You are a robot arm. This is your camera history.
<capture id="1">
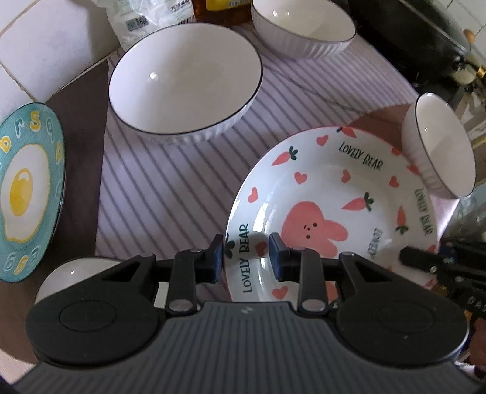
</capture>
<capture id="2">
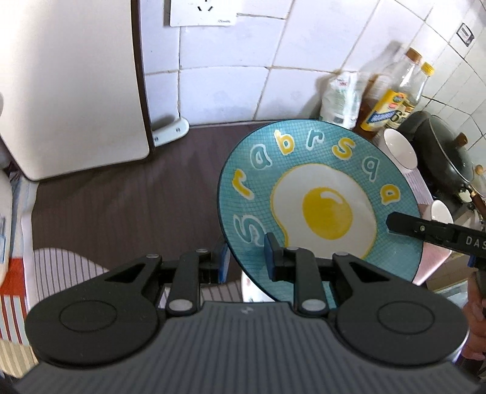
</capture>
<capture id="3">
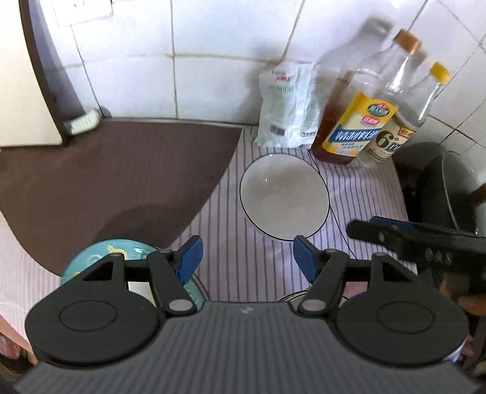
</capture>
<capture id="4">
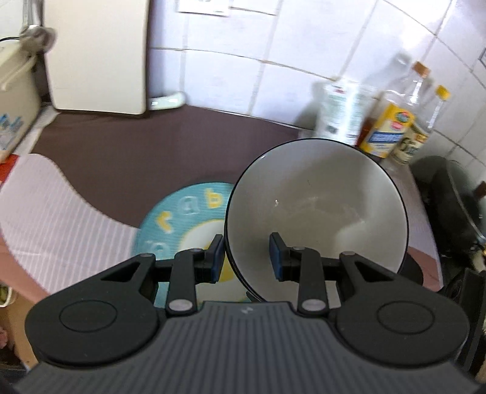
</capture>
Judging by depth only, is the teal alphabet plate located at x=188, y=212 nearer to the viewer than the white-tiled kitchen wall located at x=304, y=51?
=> yep
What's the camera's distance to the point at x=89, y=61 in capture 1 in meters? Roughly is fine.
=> The point at x=89, y=61 in capture 1 sits about 0.19 m away.
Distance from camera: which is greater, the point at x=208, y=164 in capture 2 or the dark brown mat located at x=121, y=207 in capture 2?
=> the point at x=208, y=164 in capture 2
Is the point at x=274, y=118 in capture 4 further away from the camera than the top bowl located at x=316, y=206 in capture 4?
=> yep
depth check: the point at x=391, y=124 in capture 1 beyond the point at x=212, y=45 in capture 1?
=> yep
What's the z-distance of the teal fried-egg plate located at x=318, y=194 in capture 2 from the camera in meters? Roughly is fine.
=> Somewhere near 0.19 m.
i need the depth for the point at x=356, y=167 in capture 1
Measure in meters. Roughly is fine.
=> 0.18 m, roughly.
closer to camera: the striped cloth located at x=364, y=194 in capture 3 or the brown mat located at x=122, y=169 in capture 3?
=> The brown mat is closer.
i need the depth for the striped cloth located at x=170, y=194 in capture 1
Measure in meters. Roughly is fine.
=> Around 0.17 m.
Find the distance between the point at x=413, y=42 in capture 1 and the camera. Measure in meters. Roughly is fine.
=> I'd estimate 0.20 m.
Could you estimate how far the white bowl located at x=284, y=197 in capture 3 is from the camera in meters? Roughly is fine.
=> Its depth is about 0.30 m.
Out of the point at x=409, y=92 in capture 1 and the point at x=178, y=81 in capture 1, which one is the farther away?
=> Farther: the point at x=409, y=92 in capture 1
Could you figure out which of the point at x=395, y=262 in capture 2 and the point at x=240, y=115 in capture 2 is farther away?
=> The point at x=240, y=115 in capture 2 is more distant.
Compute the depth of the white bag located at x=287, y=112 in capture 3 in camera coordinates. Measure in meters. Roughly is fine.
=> I'd estimate 0.30 m.
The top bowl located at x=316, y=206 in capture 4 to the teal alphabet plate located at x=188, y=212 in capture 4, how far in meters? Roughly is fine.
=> About 0.17 m, straight-line.
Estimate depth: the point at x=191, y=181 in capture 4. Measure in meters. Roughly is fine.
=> It's roughly 0.35 m from the lens.
